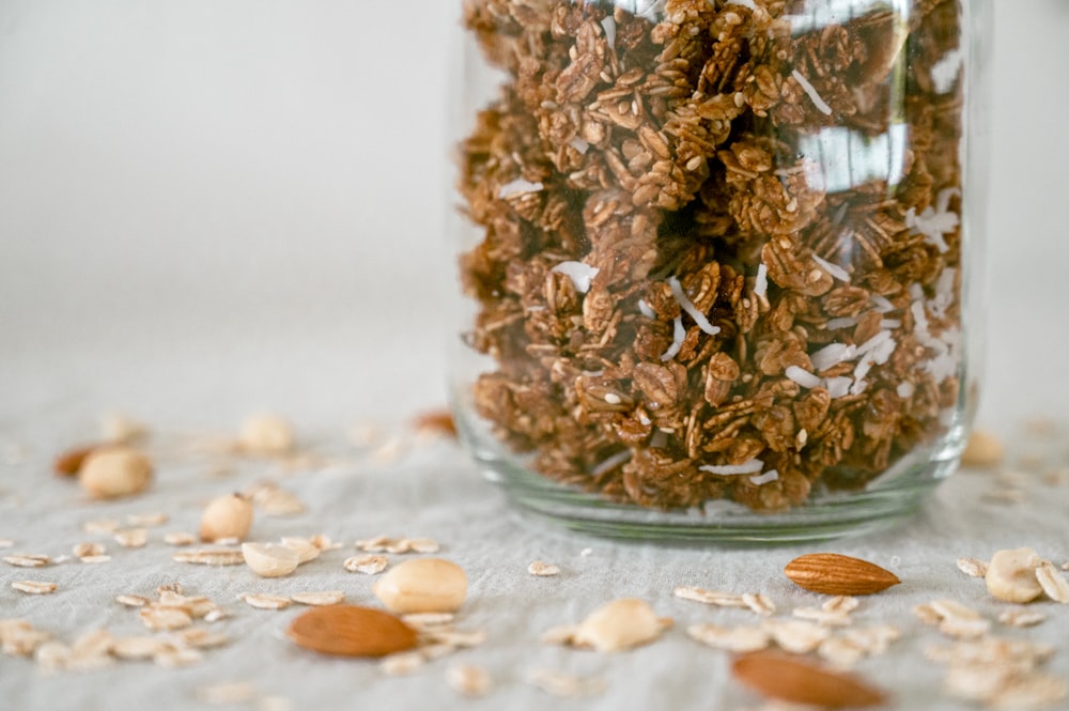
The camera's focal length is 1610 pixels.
Along its longest axis, the almond at <352, 632> measures 2 cm.
Seen from the camera, the shredded coconut flake at <734, 468> lies at a depth of 32 cm.
The distance between the lens and the almond at <352, 632> is 28 cm.
